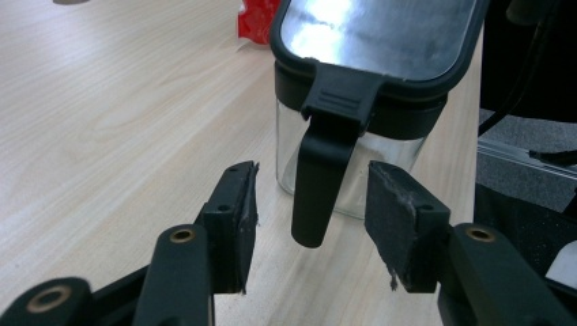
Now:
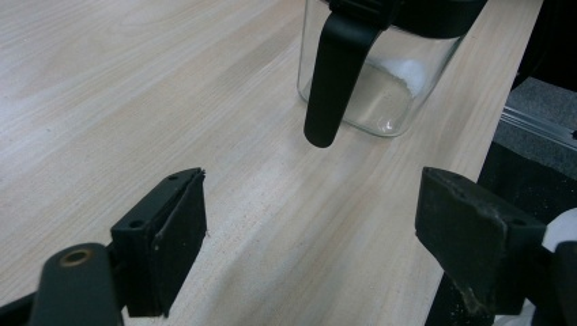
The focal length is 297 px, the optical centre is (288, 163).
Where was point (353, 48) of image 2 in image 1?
[334, 164]
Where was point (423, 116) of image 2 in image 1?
hidden
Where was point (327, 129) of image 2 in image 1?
[318, 233]
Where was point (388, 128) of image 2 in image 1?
hidden
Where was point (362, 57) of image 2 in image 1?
[345, 171]
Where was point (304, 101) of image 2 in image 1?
[287, 193]
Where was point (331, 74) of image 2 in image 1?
[316, 186]
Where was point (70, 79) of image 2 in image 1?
[40, 199]
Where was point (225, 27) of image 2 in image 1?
[199, 121]
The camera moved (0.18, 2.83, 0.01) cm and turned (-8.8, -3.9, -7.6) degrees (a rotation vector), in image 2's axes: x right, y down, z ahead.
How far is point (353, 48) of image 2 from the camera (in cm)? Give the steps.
Same point in image 1: (334, 164)
Lens distortion: small
With the camera's turn undone = (334, 164) rotated by (8.8, 3.9, 7.6) degrees = (358, 126)
Shift in y = 126 - 48 = 78 px
Pixels from centre = 126 - 163 = -37 px
Depth = (focal length × move down - pixels from centre × move ahead) / shift = (297 × 2.83 - (-37) × 0.01) / 78 = (840.51 - (-0.37)) / 78 = 840.88 / 78 = 10.8 cm
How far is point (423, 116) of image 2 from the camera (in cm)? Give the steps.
Same point in image 1: hidden, so can't triangulate
Depth ≈ 18.5 cm
